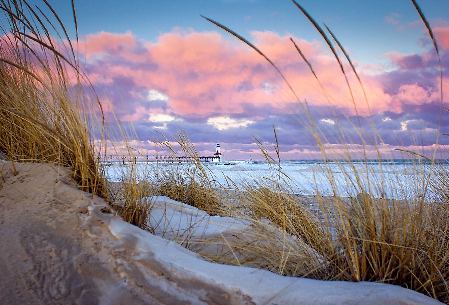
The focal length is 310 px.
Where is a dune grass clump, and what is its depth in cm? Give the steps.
Pixel: (285, 213)
Opposite edges: (247, 185), (326, 242)
Apparent size = √((326 − 247)² + (242 − 185)²) = 97 px
Actual size ≈ 100.0 cm
Distance = focal length × actual size ÷ apparent size = 310 × 100.0 ÷ 97 = 319.6 cm
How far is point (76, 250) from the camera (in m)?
1.82
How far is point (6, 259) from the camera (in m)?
1.77
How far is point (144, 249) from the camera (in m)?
1.80
